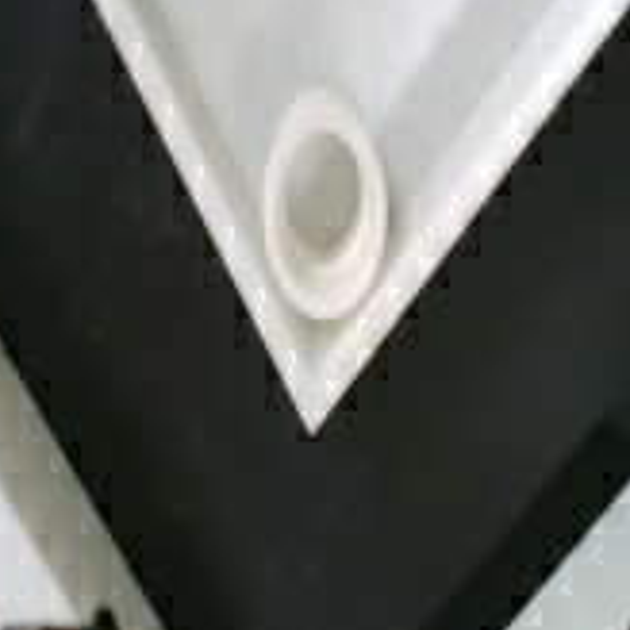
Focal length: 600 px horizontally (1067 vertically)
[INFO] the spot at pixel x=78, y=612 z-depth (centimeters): 17.6
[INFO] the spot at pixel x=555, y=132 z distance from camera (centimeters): 18.4
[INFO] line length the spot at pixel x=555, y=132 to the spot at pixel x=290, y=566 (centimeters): 11.6
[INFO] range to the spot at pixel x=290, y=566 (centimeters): 20.6
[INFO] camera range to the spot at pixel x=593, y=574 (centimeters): 19.2
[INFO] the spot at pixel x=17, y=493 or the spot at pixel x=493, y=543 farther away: spot at pixel x=493, y=543
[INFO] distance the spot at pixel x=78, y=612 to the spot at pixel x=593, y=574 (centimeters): 15.8
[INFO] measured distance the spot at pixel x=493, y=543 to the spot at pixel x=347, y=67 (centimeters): 10.3
